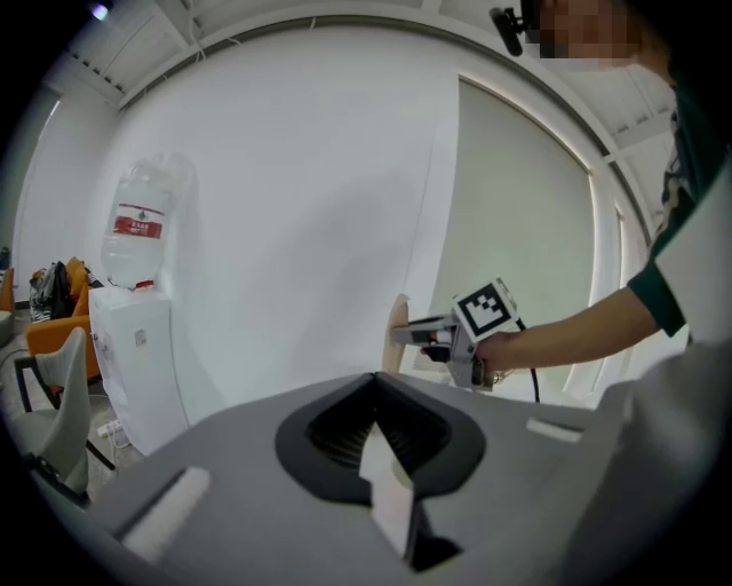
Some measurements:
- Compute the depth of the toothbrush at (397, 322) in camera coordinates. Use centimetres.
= 30.2
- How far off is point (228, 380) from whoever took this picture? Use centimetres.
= 51.1
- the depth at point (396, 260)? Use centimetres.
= 50.2
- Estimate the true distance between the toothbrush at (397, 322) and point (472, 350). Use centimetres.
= 13.3
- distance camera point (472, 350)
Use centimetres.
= 20.7
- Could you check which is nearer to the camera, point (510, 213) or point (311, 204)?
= point (311, 204)
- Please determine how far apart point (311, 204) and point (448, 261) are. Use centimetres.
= 55.7
